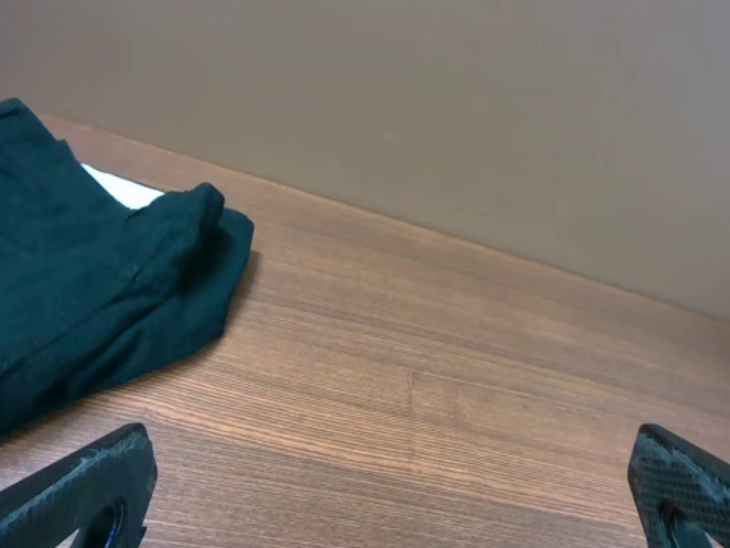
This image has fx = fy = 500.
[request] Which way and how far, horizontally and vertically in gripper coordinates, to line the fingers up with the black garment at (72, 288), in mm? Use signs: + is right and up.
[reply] -192, -62
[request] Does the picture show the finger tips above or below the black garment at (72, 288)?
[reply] below
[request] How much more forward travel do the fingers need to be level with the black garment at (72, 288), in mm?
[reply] 186
